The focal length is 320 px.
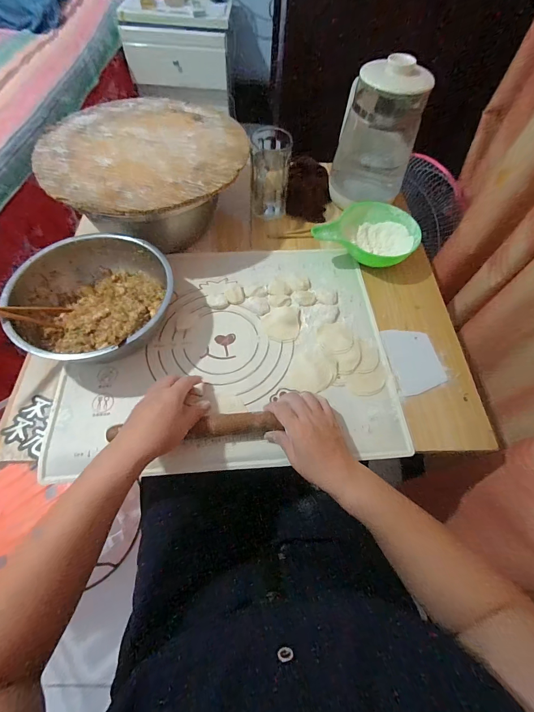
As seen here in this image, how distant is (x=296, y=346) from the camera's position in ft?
1.686

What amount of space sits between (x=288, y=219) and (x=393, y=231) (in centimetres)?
21.1

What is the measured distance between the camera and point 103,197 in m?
0.482

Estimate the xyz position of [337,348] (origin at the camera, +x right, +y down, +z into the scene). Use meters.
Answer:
(0.113, -0.011, 0.511)

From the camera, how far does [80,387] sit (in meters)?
0.466

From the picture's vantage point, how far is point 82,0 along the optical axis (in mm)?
1330

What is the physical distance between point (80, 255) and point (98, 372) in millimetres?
215

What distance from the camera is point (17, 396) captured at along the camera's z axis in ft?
1.516

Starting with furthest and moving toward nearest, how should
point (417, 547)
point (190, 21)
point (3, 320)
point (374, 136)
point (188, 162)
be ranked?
1. point (190, 21)
2. point (374, 136)
3. point (188, 162)
4. point (3, 320)
5. point (417, 547)

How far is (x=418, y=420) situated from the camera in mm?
468

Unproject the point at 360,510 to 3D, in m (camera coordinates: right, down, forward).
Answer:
(0.107, 0.176, 0.365)

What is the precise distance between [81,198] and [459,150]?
0.930m

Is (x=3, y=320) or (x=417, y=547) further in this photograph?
(x=3, y=320)

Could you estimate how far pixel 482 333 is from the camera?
2.295ft

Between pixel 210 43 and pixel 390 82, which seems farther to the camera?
pixel 210 43

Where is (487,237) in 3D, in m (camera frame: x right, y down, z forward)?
(0.454, -0.243, 0.656)

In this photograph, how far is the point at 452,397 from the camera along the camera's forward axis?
1.593 ft

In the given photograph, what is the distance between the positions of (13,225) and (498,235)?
109.7 centimetres

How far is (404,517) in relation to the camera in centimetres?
35.5

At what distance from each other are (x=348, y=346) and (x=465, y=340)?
0.408 metres

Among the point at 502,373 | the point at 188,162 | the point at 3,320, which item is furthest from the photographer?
the point at 502,373

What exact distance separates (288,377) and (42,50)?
150.4cm

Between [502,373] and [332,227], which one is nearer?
[332,227]
